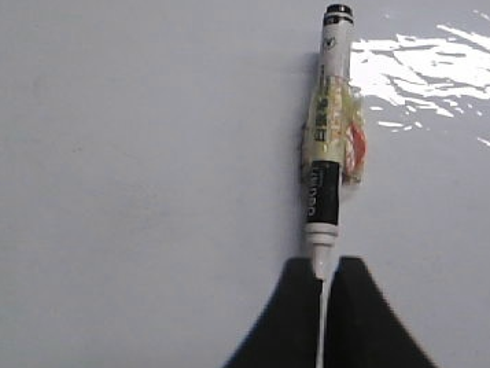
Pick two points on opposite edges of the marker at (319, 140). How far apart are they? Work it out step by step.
Physical size: about 1.9 cm
Opposite edges: (305, 138), (346, 144)
Apparent size = sqrt((346 - 305)^2 + (144 - 138)^2) = 41 px
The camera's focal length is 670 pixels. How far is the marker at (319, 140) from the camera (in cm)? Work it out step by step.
Distance = focal length * physical size / apparent size = 670 * 1.9 / 41 = 31.0 cm
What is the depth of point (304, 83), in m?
0.343
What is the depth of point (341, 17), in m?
0.323
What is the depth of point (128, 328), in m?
0.288
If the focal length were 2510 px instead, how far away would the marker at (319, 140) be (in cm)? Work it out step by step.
Distance = focal length * physical size / apparent size = 2510 * 1.9 / 41 = 116.3 cm
